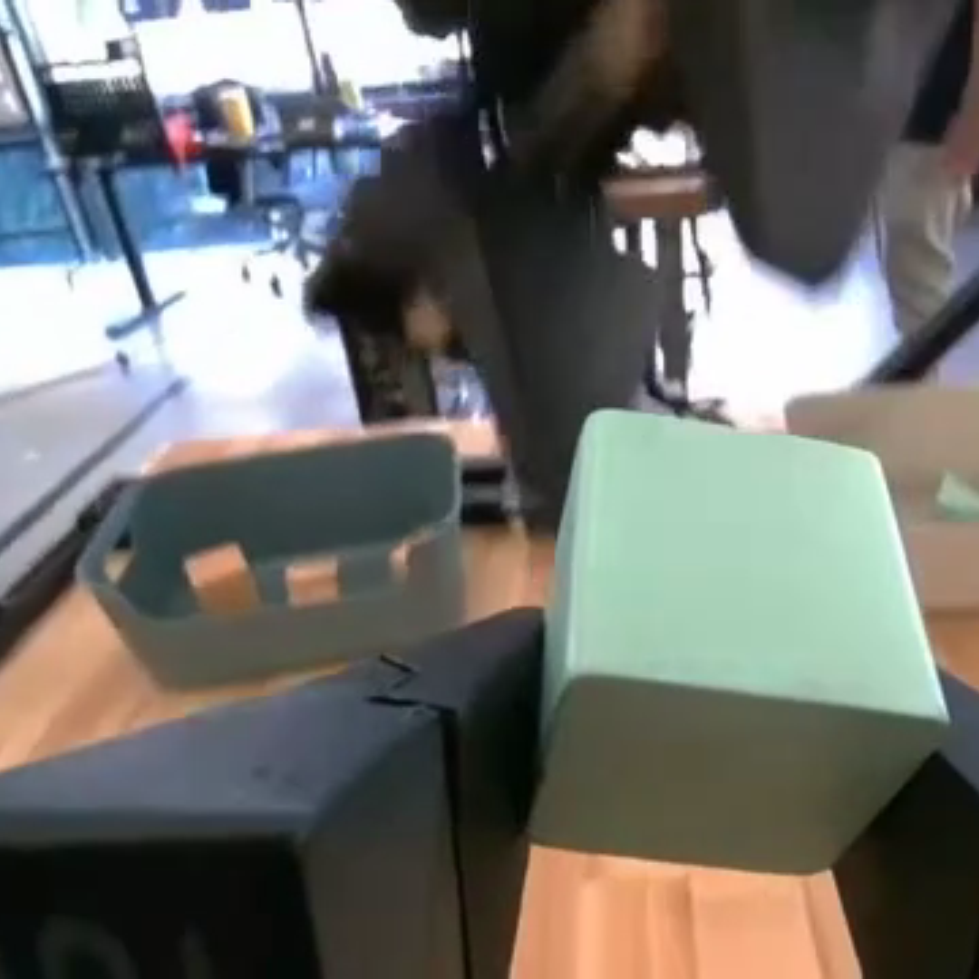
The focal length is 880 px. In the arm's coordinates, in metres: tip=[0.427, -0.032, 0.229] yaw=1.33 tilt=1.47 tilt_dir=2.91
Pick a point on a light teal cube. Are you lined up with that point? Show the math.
Light teal cube: at (727, 640)
Spot straight below the gripper: below the image
Offset right in the image ≈ 0.003 m
Offset up in the image ≈ -0.030 m (measured parallel to the ground, though from here the point appears above the landing spot)
Image right, in the arm's axes = (cos(yaw), sin(yaw)) = (cos(1.33), sin(1.33)) = (0.238, 0.971)
Image up, in the arm's axes = (-sin(yaw), cos(yaw)) = (-0.971, 0.238)
Move = offset right × image right + offset up × image up = 0.003 × (0.238, 0.971) + (-0.030) × (-0.971, 0.238) = (0.030, -0.004) m
Goal = tip + move = (0.427, -0.032) + (0.030, -0.004) = (0.457, -0.036) m
Distance to move = √(0.030² + (-0.004)²) = 0.030 m
Lined up (within 0.02 m)? 0.030 ≥ 0.02, so no
